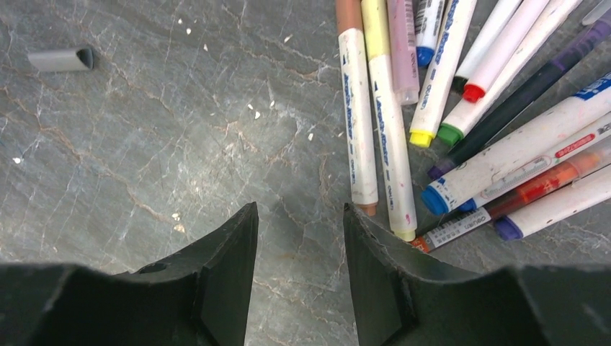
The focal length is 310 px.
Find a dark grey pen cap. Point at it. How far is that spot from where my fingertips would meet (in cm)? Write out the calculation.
Where the fingertips would meet: at (300, 209), depth ≈ 15.0 cm
Dark grey pen cap: at (70, 59), depth ≈ 17.1 cm
Ahead = object depth − fingertip depth = 17.1 − 15.0 = 2.1 cm
Right of the fingertips ≈ -12.7 cm
Down from the fingertips ≈ -8.0 cm
Total distance = √(ahead² + right² + down²) = √(2.1² + (-12.7)² + (-8.0)²) = 15.2 cm
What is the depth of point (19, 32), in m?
0.183
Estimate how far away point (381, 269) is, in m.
0.076
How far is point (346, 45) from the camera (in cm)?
15.3
